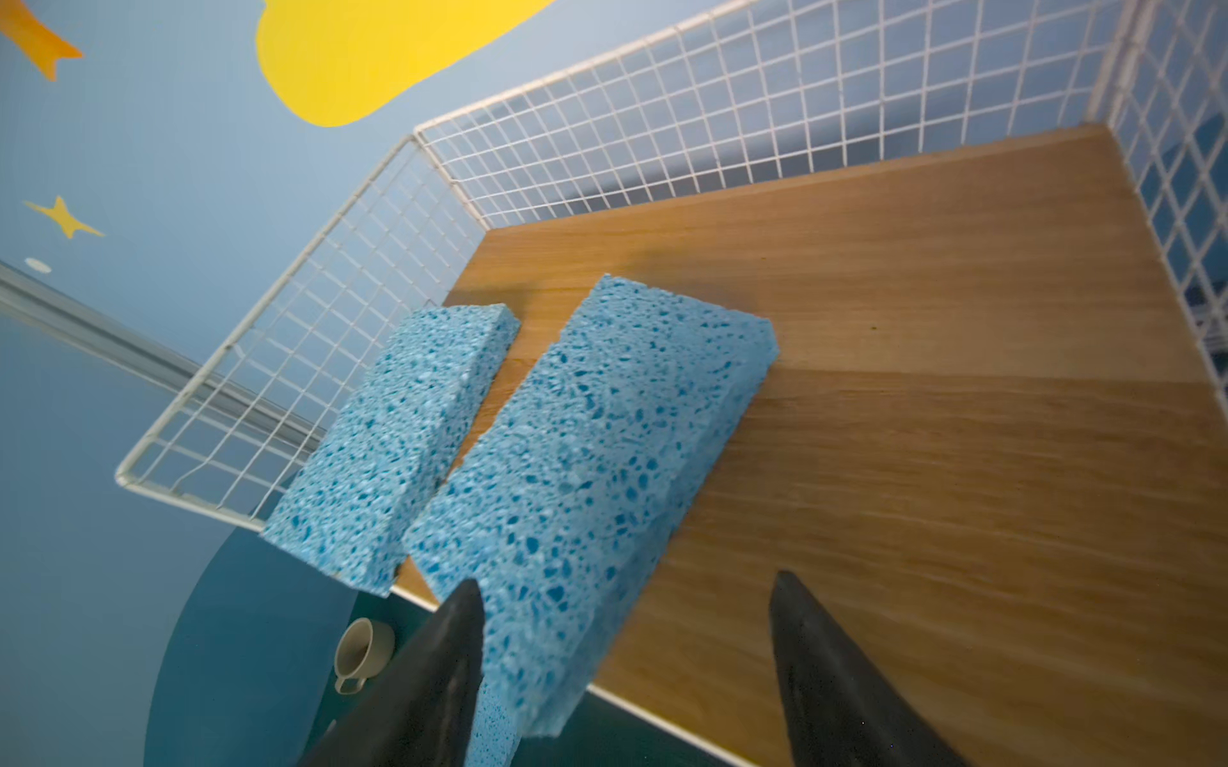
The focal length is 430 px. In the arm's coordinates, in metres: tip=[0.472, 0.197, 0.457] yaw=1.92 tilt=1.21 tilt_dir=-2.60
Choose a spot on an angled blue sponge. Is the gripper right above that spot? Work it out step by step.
Angled blue sponge: pixel (599, 450)
Spot straight below the gripper: (667, 633)
Error right in the picture ≈ -0.011 m
Error up in the picture ≈ 0.043 m
Picture right, in the arm's axes = (cos(yaw), sin(yaw)) = (cos(1.92), sin(1.92)) = (-0.342, 0.940)
Picture up, in the arm's axes = (-sin(yaw), cos(yaw)) = (-0.940, -0.342)
Move = error right × picture right + error up × picture up = -0.011 × (-0.342, 0.940) + 0.043 × (-0.940, -0.342) = (-0.037, -0.025) m
Target = tip + move = (0.472, 0.197) + (-0.037, -0.025) = (0.435, 0.172) m
Length of the move = √((-0.037)² + (-0.025)²) = 0.045 m
Lined up (within 0.02 m)? 0.045 ≥ 0.02, so no
